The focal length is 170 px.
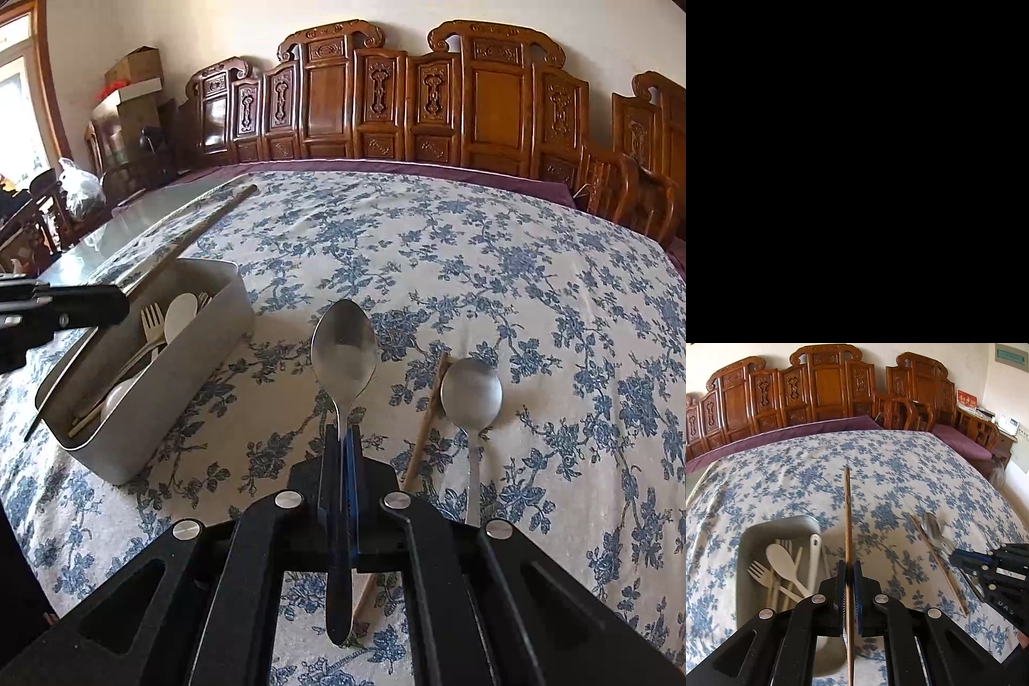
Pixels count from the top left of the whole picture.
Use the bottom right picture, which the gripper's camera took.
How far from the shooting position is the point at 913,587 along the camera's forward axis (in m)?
0.22

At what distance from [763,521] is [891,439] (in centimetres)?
50.7

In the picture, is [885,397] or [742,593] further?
[885,397]

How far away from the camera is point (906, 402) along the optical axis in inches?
26.78

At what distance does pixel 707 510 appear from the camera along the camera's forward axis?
30.6 cm

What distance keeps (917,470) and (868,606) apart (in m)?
0.43

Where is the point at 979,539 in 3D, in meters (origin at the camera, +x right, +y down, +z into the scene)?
(0.254, 0.048, 0.282)

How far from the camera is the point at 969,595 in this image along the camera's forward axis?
0.21 m

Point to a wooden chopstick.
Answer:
(848,512)

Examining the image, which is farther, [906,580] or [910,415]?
[910,415]

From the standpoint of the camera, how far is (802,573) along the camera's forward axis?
0.23m

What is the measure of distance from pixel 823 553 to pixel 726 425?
4.446 feet

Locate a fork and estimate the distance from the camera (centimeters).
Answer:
(758,574), 20.5 centimeters

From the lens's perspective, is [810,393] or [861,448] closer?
[861,448]

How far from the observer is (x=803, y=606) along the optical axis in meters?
0.07

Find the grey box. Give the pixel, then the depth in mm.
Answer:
(750, 535), 216 mm

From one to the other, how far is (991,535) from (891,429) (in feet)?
2.79

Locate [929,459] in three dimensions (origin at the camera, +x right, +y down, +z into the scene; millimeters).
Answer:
(231, -177, 488)

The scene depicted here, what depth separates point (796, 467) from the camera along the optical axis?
422mm

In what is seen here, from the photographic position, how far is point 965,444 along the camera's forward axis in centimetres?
89.8
